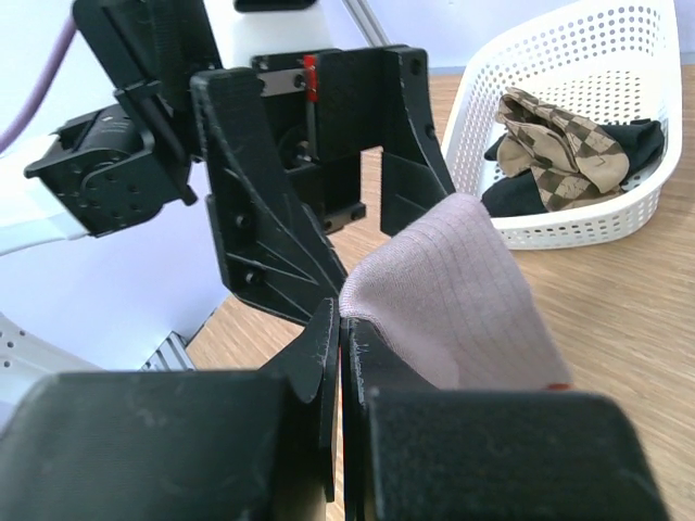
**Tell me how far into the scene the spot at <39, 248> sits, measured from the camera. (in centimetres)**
66.3 cm.

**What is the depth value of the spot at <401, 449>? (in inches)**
1.2 in.

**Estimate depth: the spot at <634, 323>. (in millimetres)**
382 mm.

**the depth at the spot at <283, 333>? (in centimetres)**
64.9 cm.

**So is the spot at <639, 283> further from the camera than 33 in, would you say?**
No.

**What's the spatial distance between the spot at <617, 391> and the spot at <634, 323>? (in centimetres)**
6.5 cm.

